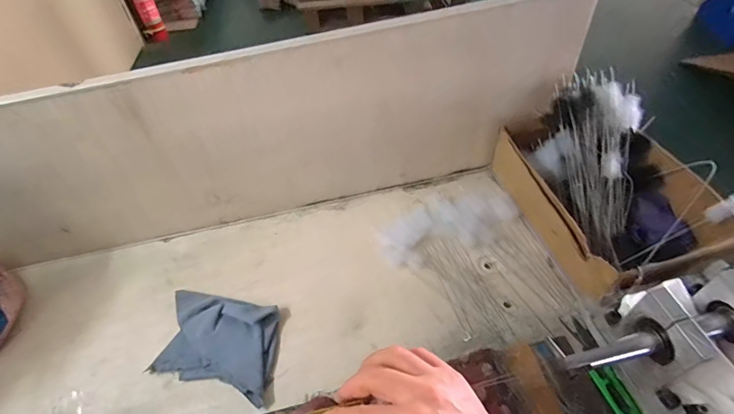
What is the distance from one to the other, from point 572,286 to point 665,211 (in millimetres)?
163

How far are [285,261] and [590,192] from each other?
44.1 cm

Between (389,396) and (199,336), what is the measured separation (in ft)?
1.04

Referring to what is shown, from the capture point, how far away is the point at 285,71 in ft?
1.57

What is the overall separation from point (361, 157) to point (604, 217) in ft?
1.15

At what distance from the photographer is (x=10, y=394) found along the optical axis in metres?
0.50

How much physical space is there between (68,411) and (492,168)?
609mm

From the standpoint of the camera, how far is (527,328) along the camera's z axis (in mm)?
516

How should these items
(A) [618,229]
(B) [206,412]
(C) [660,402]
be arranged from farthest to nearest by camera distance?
(A) [618,229] > (B) [206,412] > (C) [660,402]

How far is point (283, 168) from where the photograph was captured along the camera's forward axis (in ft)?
1.99

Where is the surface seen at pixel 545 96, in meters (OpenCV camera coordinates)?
(0.269, -0.166, 0.618)

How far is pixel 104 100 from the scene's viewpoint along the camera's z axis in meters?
0.47

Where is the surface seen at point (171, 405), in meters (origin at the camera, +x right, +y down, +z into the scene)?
(-0.231, 0.233, 0.472)

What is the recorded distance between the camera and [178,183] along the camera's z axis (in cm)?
59.0

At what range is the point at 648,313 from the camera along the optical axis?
1.170ft

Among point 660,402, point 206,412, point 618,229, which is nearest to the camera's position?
point 660,402

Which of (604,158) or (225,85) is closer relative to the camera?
(225,85)

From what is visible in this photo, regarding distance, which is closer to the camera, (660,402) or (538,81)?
(660,402)

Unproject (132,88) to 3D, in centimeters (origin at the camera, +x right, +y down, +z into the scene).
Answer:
(-27.9, -14.0, 47.0)

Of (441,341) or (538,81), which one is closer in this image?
(441,341)

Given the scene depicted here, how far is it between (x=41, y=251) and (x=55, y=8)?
6.082 ft

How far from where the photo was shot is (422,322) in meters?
0.53

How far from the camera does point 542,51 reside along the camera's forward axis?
1.865 ft
